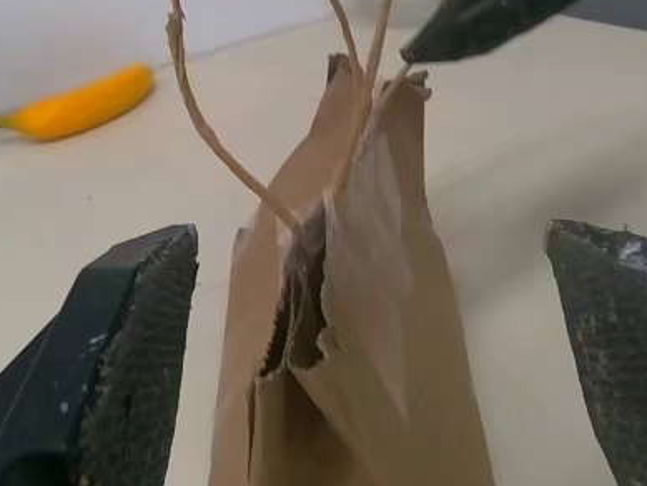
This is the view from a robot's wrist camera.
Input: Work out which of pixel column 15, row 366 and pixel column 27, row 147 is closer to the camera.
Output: pixel column 15, row 366
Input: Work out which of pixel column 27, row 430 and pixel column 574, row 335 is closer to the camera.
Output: pixel column 27, row 430
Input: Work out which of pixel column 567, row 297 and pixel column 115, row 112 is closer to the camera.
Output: pixel column 567, row 297
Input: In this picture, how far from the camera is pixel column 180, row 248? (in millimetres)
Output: 95 millimeters
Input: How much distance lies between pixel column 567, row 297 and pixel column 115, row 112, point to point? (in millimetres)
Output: 582 millimeters
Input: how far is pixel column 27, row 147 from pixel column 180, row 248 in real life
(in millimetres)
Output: 555 millimeters
